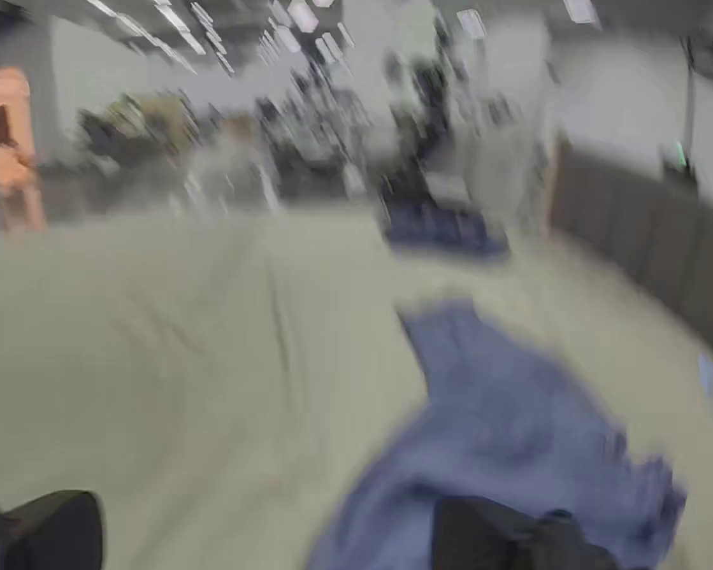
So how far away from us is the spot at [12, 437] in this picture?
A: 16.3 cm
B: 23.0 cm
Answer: B
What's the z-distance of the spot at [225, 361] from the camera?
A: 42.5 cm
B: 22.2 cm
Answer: A
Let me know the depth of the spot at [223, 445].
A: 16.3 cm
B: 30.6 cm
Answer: B
